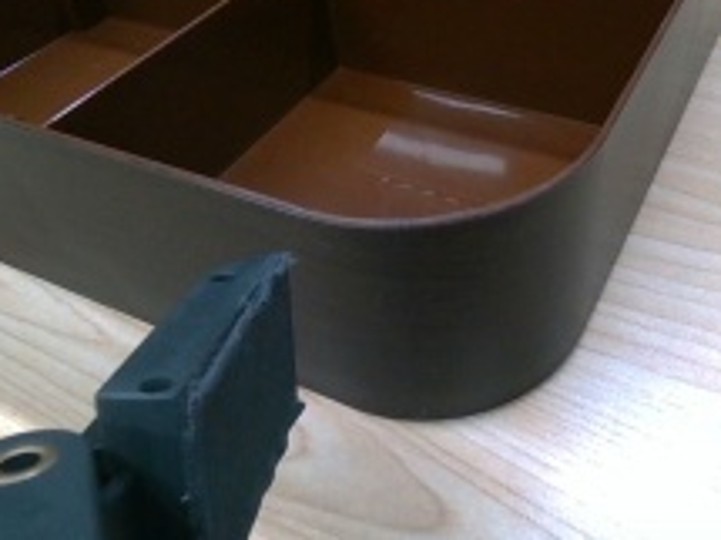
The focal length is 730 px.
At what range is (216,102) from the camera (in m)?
0.23

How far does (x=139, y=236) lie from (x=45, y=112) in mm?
140

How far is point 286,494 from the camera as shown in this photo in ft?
0.54

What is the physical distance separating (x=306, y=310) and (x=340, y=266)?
0.067ft

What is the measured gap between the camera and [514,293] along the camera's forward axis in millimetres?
145

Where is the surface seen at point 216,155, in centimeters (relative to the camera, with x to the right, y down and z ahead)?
(-4.5, -3.7, 23.9)

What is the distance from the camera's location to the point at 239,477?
0.08 meters

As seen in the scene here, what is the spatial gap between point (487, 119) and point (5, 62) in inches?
7.71

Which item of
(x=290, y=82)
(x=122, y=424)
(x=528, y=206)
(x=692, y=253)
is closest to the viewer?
(x=122, y=424)

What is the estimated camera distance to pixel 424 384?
0.529 feet

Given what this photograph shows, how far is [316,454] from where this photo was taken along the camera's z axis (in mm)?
171

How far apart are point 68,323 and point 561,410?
0.14 meters

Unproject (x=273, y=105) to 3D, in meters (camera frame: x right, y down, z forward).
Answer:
(-0.029, -0.056, 0.253)

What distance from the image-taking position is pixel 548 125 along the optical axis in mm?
240

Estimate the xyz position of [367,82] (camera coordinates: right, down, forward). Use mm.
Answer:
(3, -70, 270)

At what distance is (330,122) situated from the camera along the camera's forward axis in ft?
0.84

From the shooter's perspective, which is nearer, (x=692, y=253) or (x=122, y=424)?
(x=122, y=424)

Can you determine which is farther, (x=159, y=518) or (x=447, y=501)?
(x=447, y=501)

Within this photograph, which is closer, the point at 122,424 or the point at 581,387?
the point at 122,424

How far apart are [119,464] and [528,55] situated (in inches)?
7.81

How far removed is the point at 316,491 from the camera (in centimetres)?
16.5

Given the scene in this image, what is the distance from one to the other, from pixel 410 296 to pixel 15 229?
12.3 cm

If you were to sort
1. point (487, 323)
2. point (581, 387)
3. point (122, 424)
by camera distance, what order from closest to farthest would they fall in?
1. point (122, 424)
2. point (487, 323)
3. point (581, 387)
